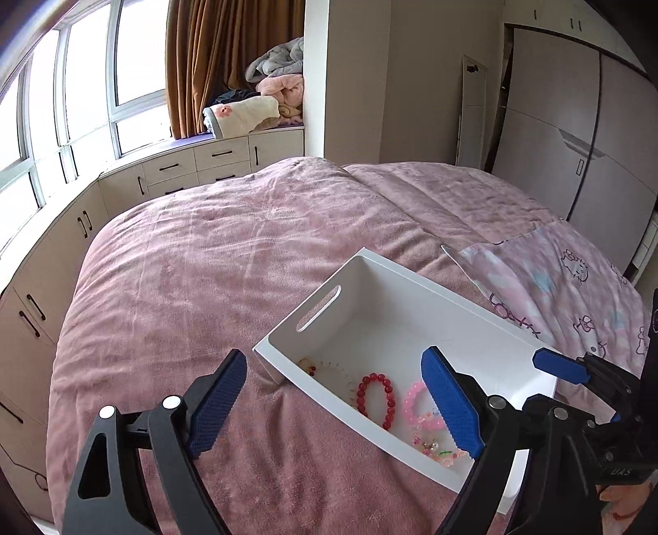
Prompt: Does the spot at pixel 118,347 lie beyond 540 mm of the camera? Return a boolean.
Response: false

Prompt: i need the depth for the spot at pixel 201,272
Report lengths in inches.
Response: approximately 16.4 in

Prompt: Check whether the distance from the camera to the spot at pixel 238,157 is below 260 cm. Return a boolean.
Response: true

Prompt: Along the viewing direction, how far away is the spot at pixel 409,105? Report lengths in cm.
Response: approximately 134.7 cm

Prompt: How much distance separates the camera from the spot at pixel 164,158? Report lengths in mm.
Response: approximately 1173 mm

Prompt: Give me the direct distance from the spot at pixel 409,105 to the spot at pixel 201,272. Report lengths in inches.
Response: approximately 66.6 in

